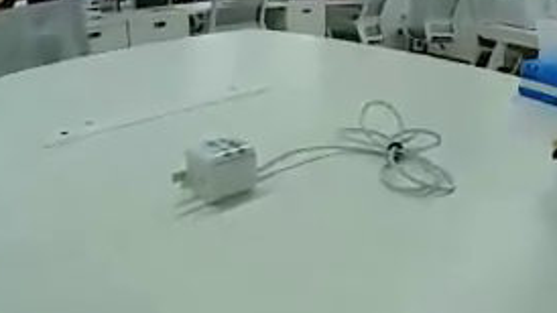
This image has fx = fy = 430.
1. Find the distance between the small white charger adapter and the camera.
293 mm.
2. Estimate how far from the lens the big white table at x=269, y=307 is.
208 mm.
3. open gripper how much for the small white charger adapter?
54 mm.
